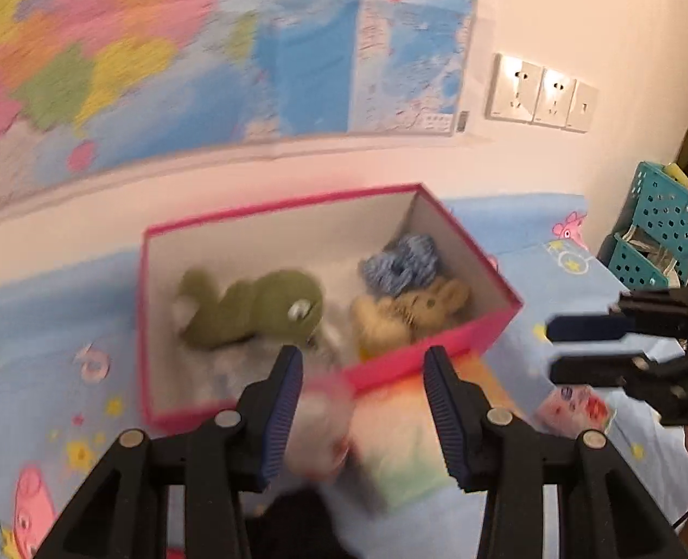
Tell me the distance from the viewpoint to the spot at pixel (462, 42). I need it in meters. 0.277 meters
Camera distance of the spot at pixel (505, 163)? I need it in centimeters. 41.5 centimeters
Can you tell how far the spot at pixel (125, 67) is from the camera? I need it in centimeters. 19.6 centimeters
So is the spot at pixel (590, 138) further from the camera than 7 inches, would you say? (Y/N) Y
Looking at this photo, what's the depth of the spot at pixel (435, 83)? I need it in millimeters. 306 millimeters
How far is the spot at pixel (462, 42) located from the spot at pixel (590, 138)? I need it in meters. 0.344 meters
